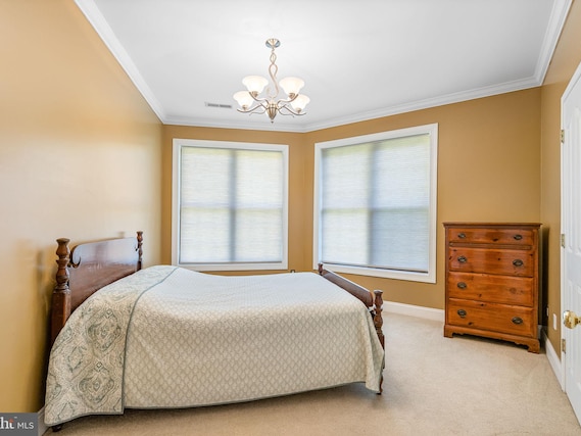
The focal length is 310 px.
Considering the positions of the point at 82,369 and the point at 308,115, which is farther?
the point at 308,115

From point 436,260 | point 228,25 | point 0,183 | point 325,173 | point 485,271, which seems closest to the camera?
point 0,183

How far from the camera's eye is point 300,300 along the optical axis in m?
2.21

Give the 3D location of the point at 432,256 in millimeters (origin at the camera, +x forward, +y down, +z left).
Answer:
(3790, 469, -1725)

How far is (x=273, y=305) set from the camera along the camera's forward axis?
213cm

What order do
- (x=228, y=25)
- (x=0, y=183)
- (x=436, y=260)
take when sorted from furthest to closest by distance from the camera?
(x=436, y=260) > (x=228, y=25) > (x=0, y=183)

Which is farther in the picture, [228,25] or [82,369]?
[228,25]

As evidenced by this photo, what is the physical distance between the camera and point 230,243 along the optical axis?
4.68m

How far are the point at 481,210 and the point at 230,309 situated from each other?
2991mm

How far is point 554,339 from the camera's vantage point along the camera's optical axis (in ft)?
8.36

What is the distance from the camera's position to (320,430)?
1.81m

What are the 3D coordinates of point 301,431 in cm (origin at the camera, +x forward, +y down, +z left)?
(181, 123, -7)

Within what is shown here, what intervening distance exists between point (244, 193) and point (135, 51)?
2333 mm

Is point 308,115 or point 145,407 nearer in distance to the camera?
point 145,407

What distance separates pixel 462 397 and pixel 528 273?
145cm

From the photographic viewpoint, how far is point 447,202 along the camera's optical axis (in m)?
3.71

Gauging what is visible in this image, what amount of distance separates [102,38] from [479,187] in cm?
386

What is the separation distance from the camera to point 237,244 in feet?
15.4

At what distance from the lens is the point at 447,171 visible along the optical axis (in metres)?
3.71

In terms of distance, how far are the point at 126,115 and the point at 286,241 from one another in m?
2.69

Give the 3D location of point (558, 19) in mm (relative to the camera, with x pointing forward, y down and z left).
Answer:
(2215, -1413, -1909)

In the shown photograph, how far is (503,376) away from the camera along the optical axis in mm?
2430

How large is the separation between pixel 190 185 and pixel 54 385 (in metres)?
3.19
